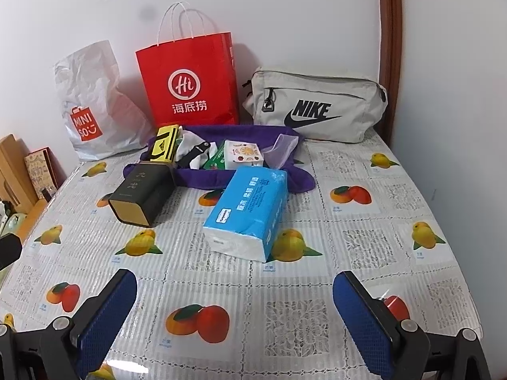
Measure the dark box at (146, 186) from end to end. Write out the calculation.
True span: about 13.5 cm
Opposite edges: (122, 222), (162, 163)
Apparent span = sqrt((162 - 122)^2 + (222 - 163)^2) = 71 px
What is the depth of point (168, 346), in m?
0.262
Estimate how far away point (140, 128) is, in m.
0.633
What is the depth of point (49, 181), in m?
0.825
